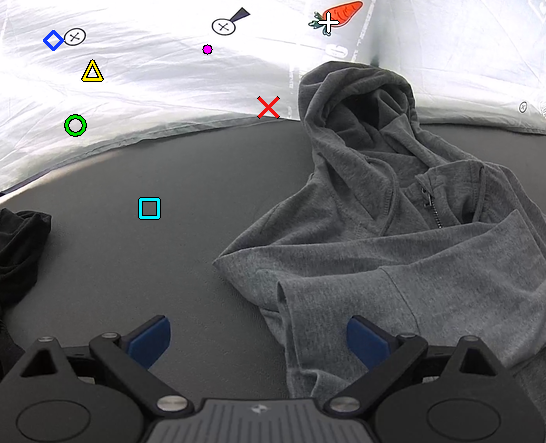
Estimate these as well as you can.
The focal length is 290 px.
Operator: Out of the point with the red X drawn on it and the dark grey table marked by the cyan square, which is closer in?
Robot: the dark grey table marked by the cyan square
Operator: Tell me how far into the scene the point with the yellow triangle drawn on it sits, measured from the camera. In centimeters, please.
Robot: 27.3 centimetres
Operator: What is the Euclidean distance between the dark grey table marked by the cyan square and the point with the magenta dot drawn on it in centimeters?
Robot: 20.5 centimetres
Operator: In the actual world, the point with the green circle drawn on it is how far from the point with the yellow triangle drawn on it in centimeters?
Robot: 10.2 centimetres
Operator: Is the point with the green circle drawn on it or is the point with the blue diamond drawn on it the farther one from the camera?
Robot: the point with the green circle drawn on it
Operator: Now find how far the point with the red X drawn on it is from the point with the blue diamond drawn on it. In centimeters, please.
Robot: 30.2 centimetres
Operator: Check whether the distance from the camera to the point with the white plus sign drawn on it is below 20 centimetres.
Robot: no
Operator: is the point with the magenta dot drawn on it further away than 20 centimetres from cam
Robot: yes
